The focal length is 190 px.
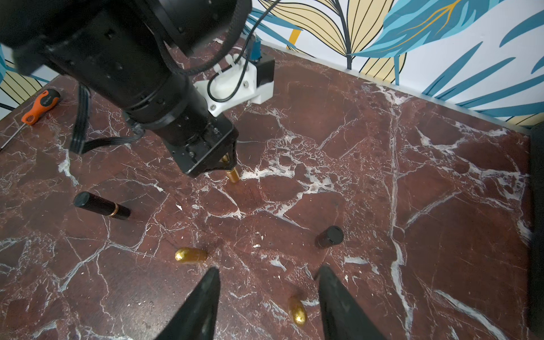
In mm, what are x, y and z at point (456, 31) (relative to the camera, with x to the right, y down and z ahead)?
(315, -222, 333)

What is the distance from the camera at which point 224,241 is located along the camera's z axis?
0.297 m

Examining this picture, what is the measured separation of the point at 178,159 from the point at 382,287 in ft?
1.008

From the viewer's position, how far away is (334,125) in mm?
381

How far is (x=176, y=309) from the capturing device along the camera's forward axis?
26.3cm

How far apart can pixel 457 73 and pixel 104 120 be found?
71.9 centimetres

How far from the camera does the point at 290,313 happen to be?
26.1cm

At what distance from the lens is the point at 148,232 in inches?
11.97

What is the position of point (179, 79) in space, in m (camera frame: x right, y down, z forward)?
(-0.075, -0.069, 0.152)

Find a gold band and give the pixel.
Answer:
(115, 210)

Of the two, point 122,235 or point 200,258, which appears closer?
point 200,258

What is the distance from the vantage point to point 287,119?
38.9 centimetres

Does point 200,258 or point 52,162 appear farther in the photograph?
point 52,162

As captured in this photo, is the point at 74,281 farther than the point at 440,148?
No

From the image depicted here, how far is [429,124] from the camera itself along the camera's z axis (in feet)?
1.239

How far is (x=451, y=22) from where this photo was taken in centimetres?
32.7

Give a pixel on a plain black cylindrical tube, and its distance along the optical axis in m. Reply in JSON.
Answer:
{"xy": [330, 237], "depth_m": 0.224}

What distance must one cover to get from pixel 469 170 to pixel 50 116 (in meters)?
0.833

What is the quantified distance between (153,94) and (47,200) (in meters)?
0.374
